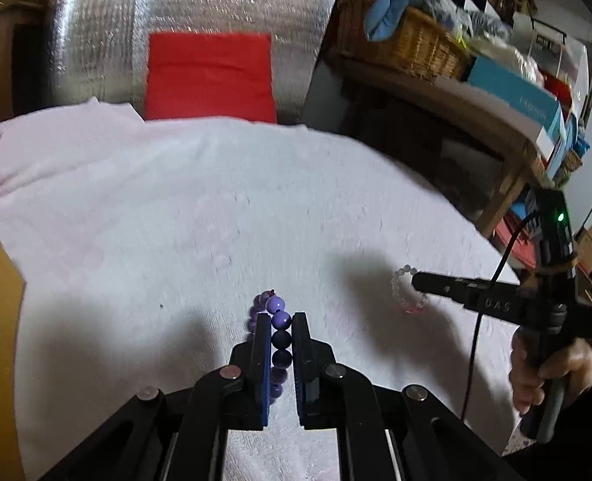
Q: In terms of depth, which comes first from the camera: point (x=442, y=396) or the pale blanket at (x=191, y=216)? Answer in a sentence.
A: It looks like point (x=442, y=396) is nearer.
Q: How far is point (x=214, y=38) from the pale blanket at (x=191, y=216)? A rough figure will do. Tell me briefly.
A: Somewhere around 730 mm.
Q: checking depth order, point (x=263, y=415) or point (x=214, y=38) nearer the camera? Answer in a sentence.
A: Point (x=263, y=415) is closest.
Q: How long would a straight line from point (x=58, y=188) to point (x=442, y=396) be? A rough figure will do. Tell me briefly.
A: Close to 565 mm.
Q: What's the camera depth reading for point (x=362, y=347)? A rough figure will do. Answer in a sentence.
A: I'd say 217 mm.
Q: How far is point (x=218, y=427) to point (x=413, y=54)? A rough figure will do. Tell me briefly.
A: 845 mm or so.
